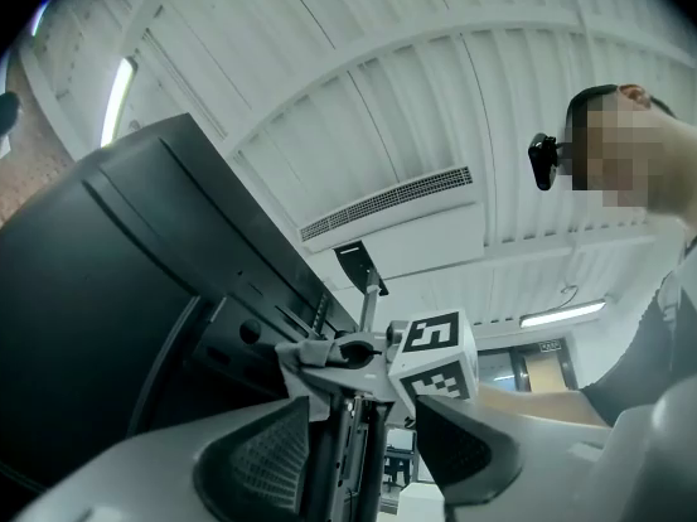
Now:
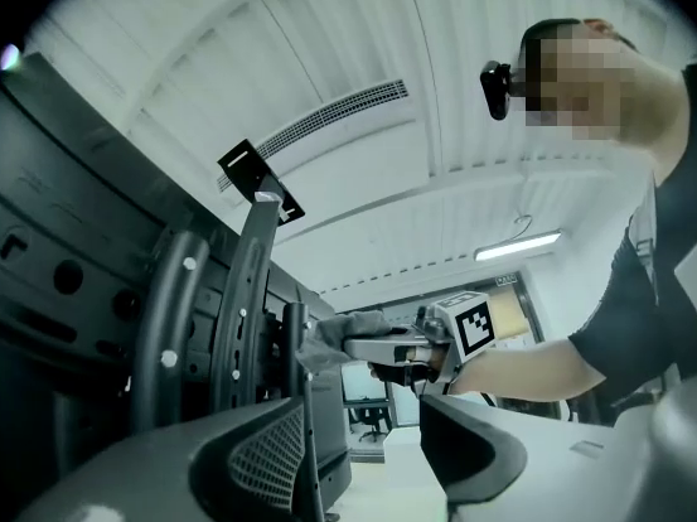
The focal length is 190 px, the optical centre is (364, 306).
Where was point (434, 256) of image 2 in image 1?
[481, 317]
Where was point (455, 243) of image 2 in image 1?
[502, 308]
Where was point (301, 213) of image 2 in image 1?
[386, 291]
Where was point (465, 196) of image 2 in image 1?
[515, 264]
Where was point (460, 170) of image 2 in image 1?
[512, 241]
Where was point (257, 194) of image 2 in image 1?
[368, 288]
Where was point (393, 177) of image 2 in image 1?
[452, 249]
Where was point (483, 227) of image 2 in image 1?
[530, 293]
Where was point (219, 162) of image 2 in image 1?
[336, 248]
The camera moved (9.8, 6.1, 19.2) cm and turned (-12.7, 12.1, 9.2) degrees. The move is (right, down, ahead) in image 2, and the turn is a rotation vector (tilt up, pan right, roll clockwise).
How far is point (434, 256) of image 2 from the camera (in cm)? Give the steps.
Same point in image 1: (481, 317)
Lens distortion: too large to triangulate
Estimated depth ≈ 280.1 cm
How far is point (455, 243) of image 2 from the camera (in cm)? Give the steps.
Same point in image 1: (502, 308)
Lens distortion: too large to triangulate
Estimated depth ≈ 253.5 cm
